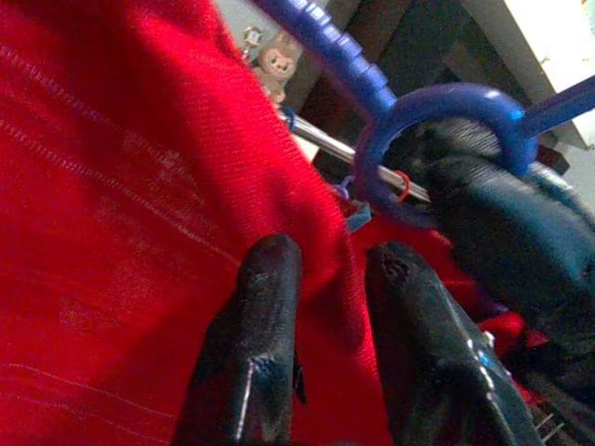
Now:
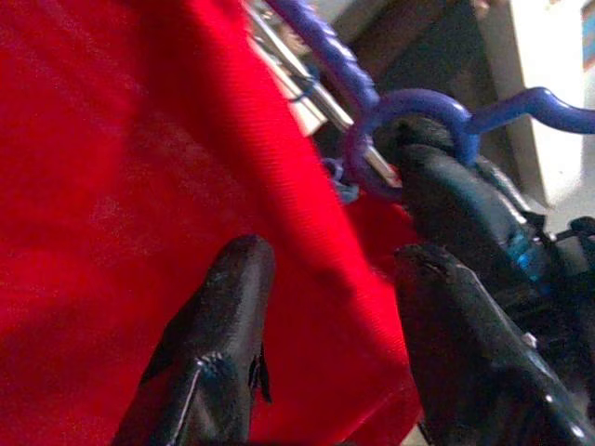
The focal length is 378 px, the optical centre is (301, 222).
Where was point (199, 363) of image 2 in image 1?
on the gripper
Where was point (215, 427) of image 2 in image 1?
on the gripper
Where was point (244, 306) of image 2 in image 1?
on the gripper
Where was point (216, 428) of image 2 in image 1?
on the gripper
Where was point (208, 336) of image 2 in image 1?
on the gripper
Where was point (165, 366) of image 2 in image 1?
on the gripper
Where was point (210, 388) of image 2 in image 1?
on the gripper
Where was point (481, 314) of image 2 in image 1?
on the gripper
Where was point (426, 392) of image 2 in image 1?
on the gripper
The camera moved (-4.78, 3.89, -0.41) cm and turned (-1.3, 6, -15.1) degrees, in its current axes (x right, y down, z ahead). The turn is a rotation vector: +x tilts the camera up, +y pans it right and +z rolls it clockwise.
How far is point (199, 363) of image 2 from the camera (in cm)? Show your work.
In image 1: it moves with the camera, so can't triangulate
Depth by eye ≈ 5.7 cm
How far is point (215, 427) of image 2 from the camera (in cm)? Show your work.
In image 1: it moves with the camera, so can't triangulate
Depth by eye ≈ 5.9 cm
